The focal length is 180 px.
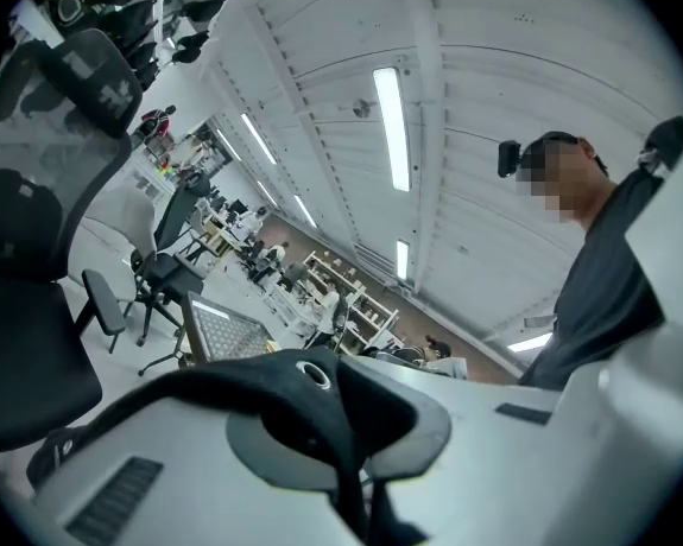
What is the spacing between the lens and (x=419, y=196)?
2249 mm

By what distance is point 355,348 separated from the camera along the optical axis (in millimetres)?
3780

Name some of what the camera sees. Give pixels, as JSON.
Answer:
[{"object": "black strap", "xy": [309, 401]}]

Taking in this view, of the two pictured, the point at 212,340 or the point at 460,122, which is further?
the point at 460,122

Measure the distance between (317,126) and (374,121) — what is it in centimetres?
112.7

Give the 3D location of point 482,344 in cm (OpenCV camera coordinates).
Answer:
(315.6, 161.0, 330.5)

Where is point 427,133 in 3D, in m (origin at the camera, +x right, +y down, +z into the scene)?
(0.795, -1.267, 1.306)

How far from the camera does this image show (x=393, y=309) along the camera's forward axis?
4359 mm

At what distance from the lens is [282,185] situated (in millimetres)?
4497

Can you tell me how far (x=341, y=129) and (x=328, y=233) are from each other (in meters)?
2.805

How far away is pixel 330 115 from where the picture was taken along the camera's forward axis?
6.651 feet

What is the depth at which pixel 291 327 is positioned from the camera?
210.9 centimetres

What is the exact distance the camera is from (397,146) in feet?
4.726

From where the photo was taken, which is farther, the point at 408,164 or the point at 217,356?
the point at 408,164

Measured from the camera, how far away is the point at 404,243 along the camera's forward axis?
8.941 ft

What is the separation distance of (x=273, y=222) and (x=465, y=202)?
182.94 inches

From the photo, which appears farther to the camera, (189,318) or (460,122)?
(460,122)

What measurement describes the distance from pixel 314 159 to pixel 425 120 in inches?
92.76
